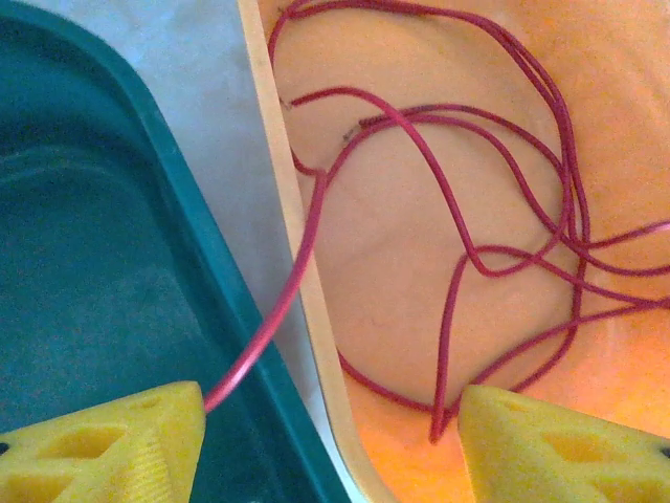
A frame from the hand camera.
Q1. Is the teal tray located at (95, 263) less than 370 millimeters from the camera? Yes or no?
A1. Yes.

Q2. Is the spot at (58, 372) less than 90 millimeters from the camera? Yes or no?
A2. No.

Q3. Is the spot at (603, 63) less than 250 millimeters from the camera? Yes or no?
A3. Yes.

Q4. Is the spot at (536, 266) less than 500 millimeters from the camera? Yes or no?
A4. Yes.

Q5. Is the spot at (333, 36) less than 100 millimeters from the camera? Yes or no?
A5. No.

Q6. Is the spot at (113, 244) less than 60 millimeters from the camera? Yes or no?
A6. No.

